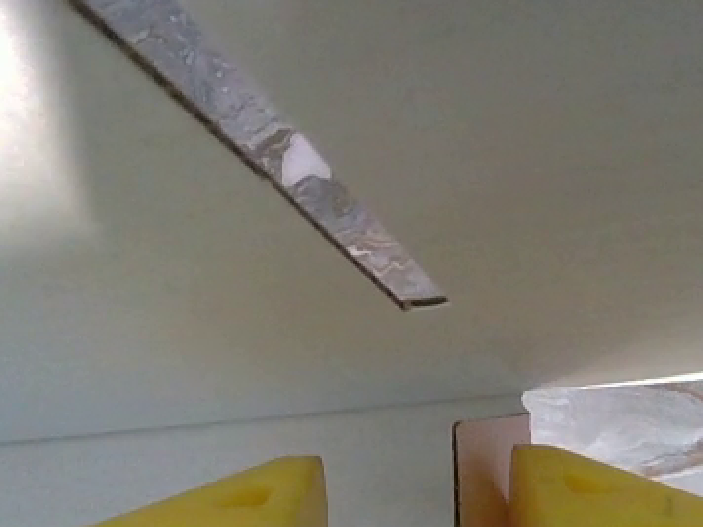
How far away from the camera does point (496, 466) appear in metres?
0.10

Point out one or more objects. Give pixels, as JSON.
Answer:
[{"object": "cut slit", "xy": [251, 139]}]

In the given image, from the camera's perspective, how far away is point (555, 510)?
2.95 inches

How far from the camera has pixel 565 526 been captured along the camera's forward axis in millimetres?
72

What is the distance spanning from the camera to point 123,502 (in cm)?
13.7

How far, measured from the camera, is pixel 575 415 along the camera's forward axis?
20.6 cm

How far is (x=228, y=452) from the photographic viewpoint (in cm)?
13.3
